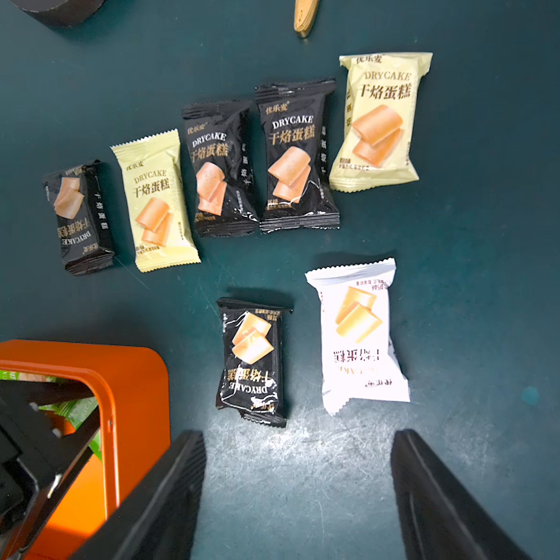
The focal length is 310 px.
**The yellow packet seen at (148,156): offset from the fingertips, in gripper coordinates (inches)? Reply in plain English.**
The TCP reaches the yellow packet seen at (148,156) after a tool-frame translation of 4.1 inches left, 2.3 inches up and 7.3 inches forward.

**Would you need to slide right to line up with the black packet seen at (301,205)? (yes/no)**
yes

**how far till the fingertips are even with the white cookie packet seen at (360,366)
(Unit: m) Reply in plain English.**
Depth-wise, along the approach, the white cookie packet seen at (360,366) lies in front of the fingers by 0.092 meters.

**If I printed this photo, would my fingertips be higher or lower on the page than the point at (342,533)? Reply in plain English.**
In the photo, the fingertips appear higher than the point at (342,533).

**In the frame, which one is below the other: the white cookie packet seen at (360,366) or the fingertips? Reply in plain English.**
The fingertips appear below the white cookie packet seen at (360,366) in the frame.

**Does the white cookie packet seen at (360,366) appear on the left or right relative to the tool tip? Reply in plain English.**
To grasp the white cookie packet seen at (360,366), the jaws have to slide right.

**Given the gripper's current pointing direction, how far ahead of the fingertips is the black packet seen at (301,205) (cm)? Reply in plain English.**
The fingertips would draw level with the black packet seen at (301,205) after a forward move of 13.9 centimeters.

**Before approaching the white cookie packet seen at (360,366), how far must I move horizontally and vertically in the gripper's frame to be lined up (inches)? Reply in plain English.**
Aligning the claw with the white cookie packet seen at (360,366) in gripper coordinates takes 1.9 inches right and 1.9 inches down.

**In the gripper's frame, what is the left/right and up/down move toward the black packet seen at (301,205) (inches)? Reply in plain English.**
To line the gripper up with the black packet seen at (301,205) in its own frame, it should move 0.4 inches right and 1.4 inches up.

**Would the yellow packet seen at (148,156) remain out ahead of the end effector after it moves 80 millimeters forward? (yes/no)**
yes

